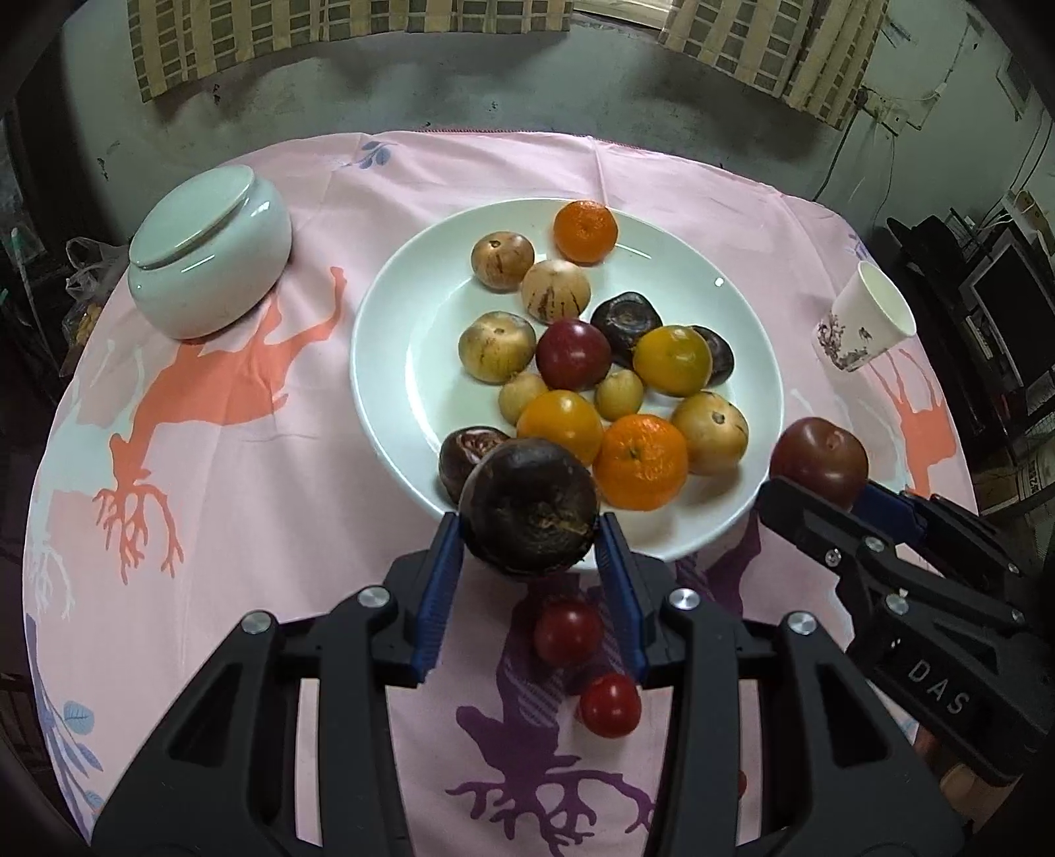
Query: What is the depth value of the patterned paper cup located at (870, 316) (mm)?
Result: It's 212 mm away.
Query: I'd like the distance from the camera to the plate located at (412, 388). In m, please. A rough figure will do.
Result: Roughly 0.21 m from the viewpoint.
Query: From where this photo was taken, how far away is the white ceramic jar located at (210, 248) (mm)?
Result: I'd estimate 177 mm.
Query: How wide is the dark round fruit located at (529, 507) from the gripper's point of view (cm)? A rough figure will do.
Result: I'd put it at 4 cm.
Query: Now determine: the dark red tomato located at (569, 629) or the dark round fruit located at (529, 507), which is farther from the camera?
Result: The dark red tomato is farther.
